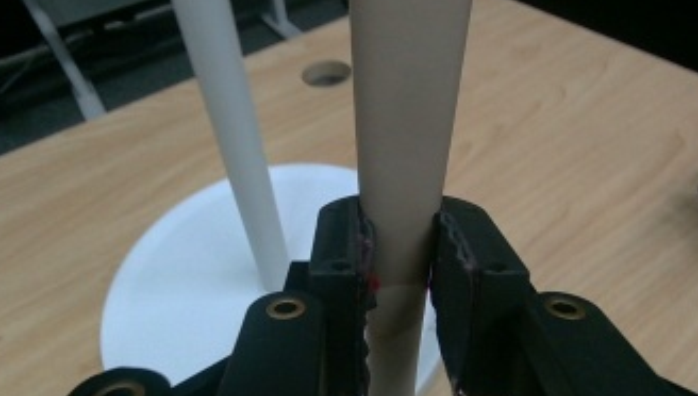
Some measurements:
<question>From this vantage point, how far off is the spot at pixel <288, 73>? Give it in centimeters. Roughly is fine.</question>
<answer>46 cm.</answer>
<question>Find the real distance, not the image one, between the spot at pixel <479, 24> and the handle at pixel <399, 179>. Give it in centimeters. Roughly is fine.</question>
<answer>It comes to 48 cm.</answer>
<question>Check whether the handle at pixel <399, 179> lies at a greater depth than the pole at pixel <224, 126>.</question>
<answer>no</answer>
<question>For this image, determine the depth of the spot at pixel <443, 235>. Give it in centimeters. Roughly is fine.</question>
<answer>It's 9 cm away.</answer>
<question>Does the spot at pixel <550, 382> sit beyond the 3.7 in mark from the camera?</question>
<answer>no</answer>
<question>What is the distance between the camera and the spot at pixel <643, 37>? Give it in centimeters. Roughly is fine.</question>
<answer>Roughly 117 cm.</answer>
